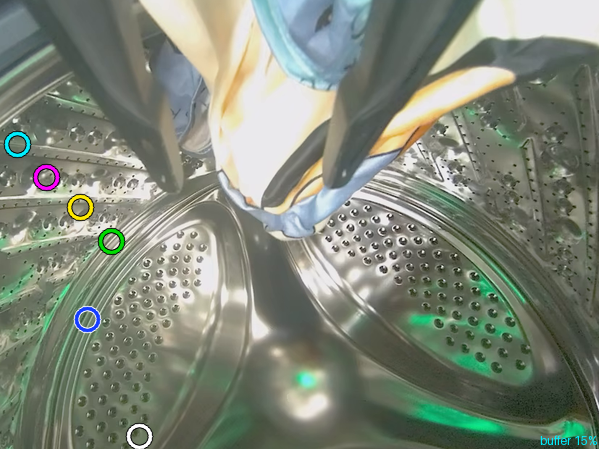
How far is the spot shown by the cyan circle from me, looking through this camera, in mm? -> 220 millimetres
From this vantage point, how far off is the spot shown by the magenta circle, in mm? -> 258 millimetres
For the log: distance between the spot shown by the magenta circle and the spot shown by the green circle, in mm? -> 113 millimetres
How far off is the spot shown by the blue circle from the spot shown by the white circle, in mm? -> 122 millimetres
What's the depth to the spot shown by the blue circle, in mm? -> 320 millimetres
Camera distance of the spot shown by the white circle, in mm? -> 285 millimetres
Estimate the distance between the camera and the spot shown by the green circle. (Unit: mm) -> 356 millimetres
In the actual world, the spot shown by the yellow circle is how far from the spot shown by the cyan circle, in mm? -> 96 millimetres
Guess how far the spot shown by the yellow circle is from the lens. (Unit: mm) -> 306 millimetres
